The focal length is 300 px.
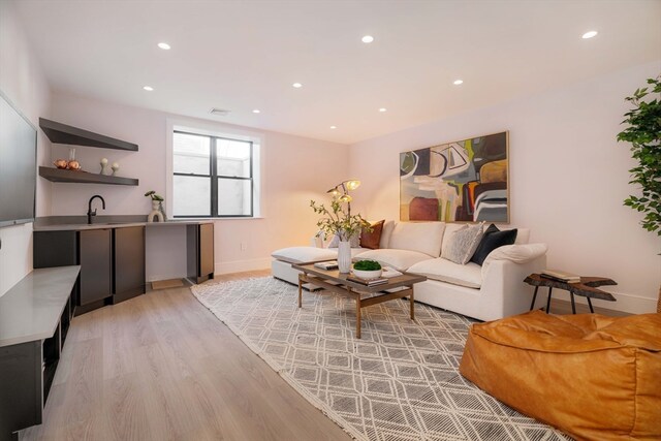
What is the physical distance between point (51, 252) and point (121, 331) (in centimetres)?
107

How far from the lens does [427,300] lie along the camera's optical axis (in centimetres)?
323

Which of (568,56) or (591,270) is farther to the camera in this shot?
(591,270)

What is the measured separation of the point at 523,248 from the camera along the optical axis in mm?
2697

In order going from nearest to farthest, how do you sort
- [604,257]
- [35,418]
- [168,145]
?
[35,418]
[604,257]
[168,145]

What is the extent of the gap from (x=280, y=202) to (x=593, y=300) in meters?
4.74

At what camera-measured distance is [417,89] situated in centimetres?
364

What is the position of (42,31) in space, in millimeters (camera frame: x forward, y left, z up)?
(2473, 2390, 1570)

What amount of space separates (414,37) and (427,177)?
2.70 metres

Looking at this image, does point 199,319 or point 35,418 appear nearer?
point 35,418

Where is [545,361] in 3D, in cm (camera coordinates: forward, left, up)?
(148, -107, -70)

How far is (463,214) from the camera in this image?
174 inches

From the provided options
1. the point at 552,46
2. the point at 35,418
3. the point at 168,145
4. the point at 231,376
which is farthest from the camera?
the point at 168,145

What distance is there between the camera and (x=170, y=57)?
2873 millimetres

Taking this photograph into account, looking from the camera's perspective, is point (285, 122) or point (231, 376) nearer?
point (231, 376)

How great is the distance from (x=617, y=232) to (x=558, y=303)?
0.96 meters

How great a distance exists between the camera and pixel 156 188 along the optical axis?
14.5 ft

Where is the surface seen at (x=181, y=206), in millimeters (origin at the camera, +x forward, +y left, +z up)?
(4840, 2427, 235)

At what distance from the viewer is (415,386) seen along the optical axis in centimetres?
179

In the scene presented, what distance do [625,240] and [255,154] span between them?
208 inches

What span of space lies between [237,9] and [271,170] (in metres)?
3.42

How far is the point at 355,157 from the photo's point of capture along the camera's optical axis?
651 centimetres

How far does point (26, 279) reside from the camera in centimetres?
235
